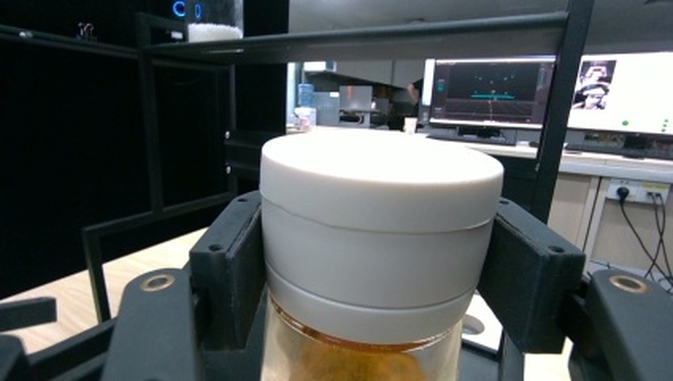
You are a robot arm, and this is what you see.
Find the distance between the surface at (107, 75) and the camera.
3.9 feet.
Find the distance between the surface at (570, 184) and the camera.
4.3 feet.
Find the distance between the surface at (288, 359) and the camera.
0.3 feet.
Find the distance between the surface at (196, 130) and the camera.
5.0 feet.
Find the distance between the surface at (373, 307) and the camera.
0.2 feet.
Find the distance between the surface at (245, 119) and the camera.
5.0 feet.
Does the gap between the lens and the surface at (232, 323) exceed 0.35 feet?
No.
